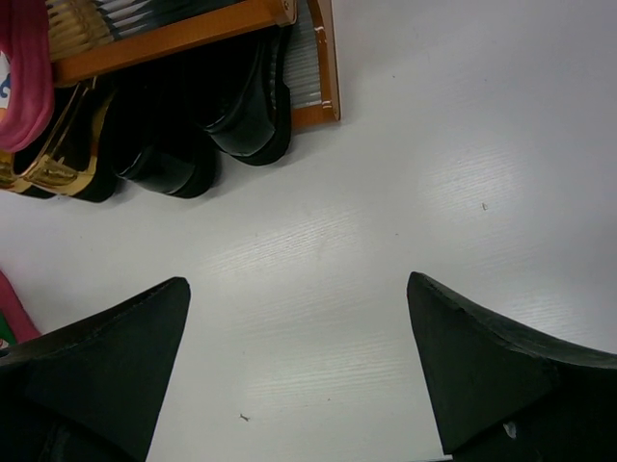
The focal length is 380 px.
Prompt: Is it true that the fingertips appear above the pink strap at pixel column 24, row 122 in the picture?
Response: No

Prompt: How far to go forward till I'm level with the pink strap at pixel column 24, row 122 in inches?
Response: 8.1 inches

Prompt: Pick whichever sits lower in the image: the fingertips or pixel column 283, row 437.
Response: Pixel column 283, row 437

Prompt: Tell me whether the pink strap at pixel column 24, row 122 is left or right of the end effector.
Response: Left

